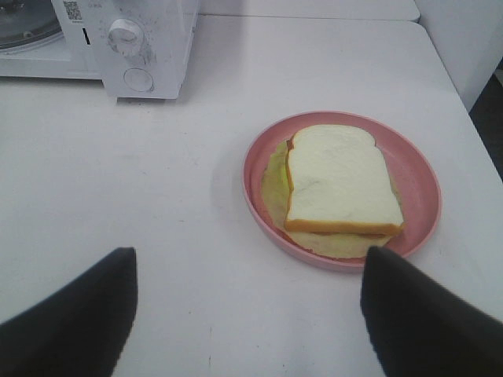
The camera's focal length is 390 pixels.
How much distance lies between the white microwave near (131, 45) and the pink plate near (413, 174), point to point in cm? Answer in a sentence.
The straight-line distance between the white microwave near (131, 45) and the pink plate near (413, 174) is 34.9 cm.
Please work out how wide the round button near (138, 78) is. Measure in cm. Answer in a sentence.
A gripper closing on the round button near (138, 78) needs an opening of about 3.5 cm.
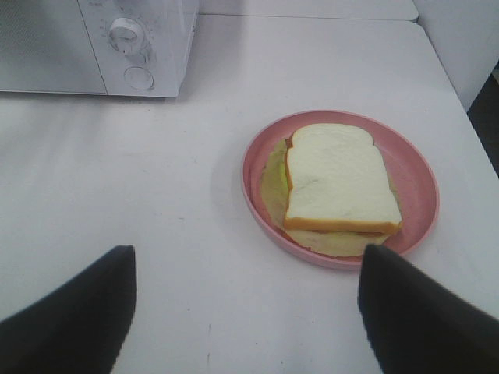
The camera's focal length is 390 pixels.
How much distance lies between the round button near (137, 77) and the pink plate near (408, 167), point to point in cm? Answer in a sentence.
The straight-line distance between the round button near (137, 77) and the pink plate near (408, 167) is 34.7 cm.
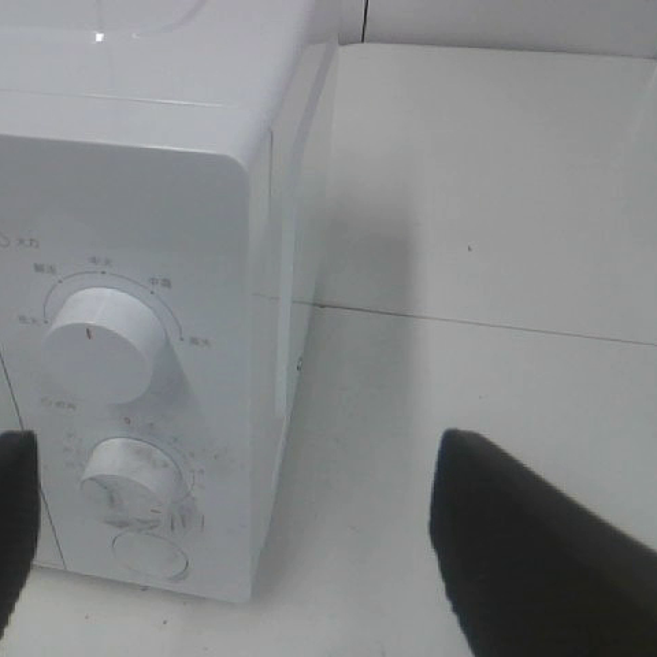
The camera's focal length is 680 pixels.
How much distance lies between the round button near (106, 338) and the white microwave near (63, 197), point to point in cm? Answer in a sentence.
The straight-line distance between the round button near (106, 338) and the white microwave near (63, 197) is 4.4 cm.
